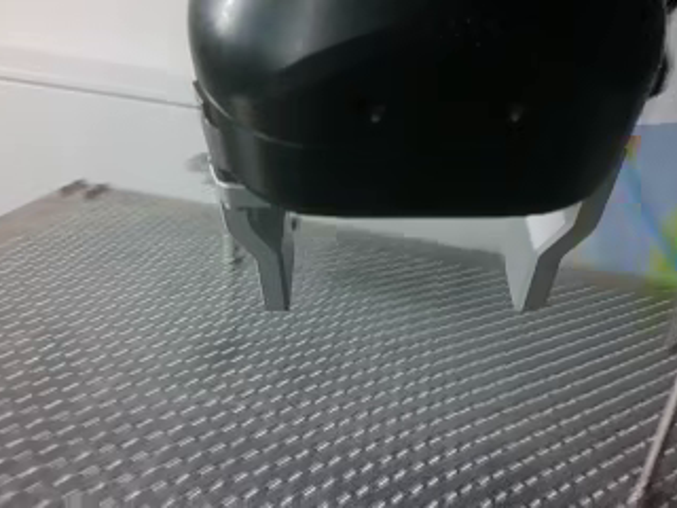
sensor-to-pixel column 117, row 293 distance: 56 cm
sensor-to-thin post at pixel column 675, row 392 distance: 36 cm
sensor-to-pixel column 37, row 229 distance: 67 cm
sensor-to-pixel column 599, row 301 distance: 66 cm
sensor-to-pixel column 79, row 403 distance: 41 cm
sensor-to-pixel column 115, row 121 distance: 127 cm
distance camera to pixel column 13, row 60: 138 cm
